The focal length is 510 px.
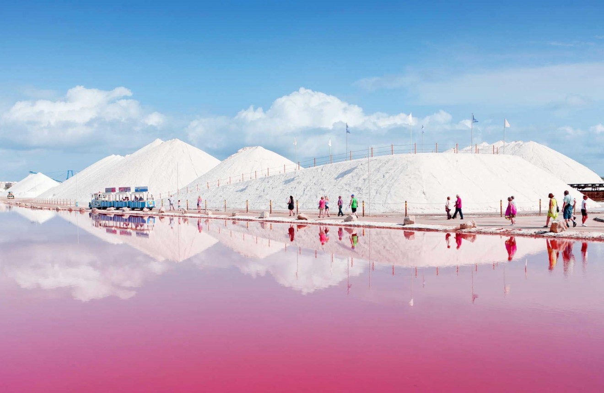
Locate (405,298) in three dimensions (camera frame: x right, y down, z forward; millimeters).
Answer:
(2040, 2018, 10117)

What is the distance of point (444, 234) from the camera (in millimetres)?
23453

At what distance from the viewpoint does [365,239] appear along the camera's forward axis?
21422 millimetres

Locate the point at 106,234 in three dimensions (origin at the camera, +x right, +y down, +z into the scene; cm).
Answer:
(-1045, 201, 2741)

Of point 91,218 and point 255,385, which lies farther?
point 91,218

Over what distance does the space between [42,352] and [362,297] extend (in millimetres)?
5785

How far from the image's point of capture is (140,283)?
1205cm

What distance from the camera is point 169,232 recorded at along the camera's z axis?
2712 centimetres

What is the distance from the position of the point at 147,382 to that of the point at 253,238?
16.6 metres

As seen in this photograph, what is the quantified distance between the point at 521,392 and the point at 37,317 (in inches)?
305

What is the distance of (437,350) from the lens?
6961mm

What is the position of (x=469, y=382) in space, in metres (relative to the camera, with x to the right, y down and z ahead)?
(1.93, 2.14, 5.89)

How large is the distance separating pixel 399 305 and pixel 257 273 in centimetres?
475

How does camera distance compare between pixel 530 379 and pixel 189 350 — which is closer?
pixel 530 379

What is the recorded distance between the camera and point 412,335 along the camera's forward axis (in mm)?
7672

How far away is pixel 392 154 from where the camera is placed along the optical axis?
190 ft

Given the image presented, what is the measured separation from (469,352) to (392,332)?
1295mm

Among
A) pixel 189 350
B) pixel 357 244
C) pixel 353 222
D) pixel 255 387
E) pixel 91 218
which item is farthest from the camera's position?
pixel 91 218

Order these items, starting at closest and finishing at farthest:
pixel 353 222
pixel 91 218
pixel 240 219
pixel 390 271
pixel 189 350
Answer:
pixel 189 350, pixel 390 271, pixel 353 222, pixel 240 219, pixel 91 218

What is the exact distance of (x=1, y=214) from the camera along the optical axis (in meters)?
54.9

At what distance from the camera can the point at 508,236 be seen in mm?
21953

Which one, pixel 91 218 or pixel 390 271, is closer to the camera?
pixel 390 271

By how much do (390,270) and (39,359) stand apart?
8783mm
